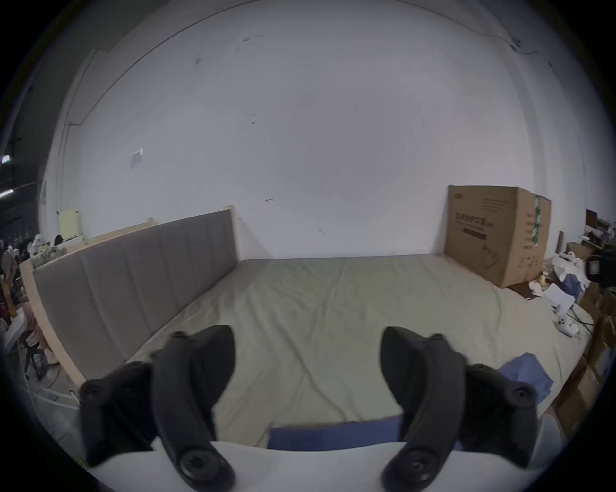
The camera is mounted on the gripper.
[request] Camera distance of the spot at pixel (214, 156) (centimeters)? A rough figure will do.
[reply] Approximately 107 centimeters.
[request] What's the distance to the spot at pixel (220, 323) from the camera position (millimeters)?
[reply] Approximately 541 millimeters.
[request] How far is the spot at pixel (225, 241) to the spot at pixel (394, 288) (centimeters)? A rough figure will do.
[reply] Approximately 94 centimeters.
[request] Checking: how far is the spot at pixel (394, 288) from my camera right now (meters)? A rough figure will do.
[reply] Approximately 0.71 meters.
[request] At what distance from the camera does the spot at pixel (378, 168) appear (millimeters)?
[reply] Approximately 1022 millimeters.
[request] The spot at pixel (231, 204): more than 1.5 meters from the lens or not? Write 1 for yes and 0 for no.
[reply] 0
